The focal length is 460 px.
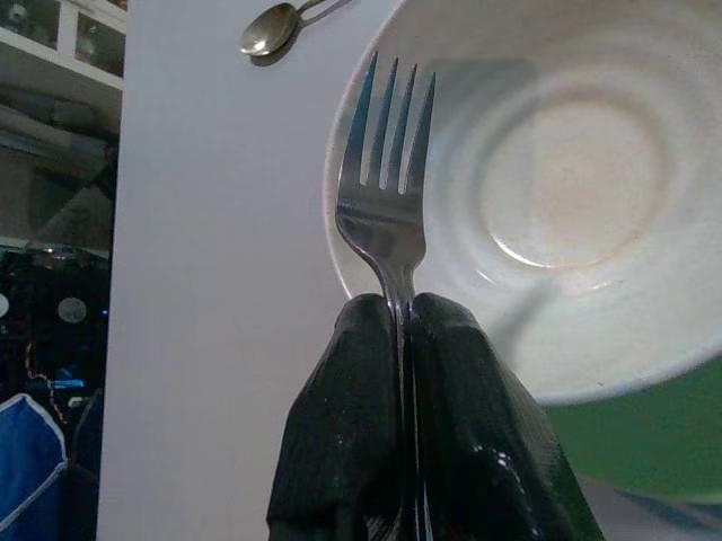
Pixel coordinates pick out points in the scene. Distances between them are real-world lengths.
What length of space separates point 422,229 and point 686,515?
136mm

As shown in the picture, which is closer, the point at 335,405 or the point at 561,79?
the point at 335,405

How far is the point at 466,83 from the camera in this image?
177 mm

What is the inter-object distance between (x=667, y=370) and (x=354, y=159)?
9.6 cm

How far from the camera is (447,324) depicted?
76 mm

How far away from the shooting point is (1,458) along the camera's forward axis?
1.787 ft

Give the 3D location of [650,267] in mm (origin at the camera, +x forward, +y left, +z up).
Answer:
(147, -93, 2)

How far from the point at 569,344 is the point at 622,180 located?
0.202 feet

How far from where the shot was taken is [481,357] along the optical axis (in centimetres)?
6.8

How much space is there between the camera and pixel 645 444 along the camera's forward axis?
15.5 centimetres

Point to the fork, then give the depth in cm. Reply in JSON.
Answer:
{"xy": [393, 170], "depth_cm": 12.9}

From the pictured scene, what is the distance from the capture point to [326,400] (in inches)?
2.54

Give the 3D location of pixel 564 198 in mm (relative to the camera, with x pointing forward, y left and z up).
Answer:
(171, -76, 29)

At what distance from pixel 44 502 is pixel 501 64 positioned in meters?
0.660

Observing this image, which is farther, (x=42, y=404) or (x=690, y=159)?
(x=42, y=404)

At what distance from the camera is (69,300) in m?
0.811

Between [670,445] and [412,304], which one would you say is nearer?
[412,304]

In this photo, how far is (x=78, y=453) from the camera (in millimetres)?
574
